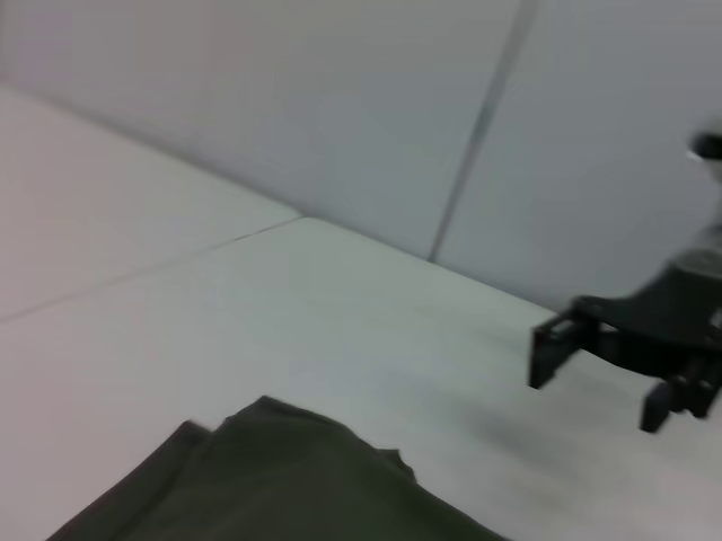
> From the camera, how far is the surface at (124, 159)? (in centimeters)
The depth is 89.7 cm.
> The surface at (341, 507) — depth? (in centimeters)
It's roughly 39.8 cm from the lens.
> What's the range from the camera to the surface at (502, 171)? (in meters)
0.806 m, roughly.
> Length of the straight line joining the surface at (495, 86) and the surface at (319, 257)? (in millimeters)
approx 279 mm
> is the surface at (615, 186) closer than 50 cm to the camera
No
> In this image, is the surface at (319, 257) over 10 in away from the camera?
Yes
